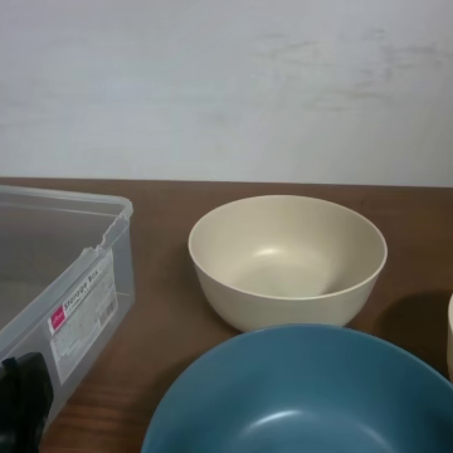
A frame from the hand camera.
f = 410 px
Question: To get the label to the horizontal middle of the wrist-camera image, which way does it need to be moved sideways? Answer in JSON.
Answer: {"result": "right"}

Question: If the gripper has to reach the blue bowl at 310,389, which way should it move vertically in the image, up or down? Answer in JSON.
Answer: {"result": "down"}

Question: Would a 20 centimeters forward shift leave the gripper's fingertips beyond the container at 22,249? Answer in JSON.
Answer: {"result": false}

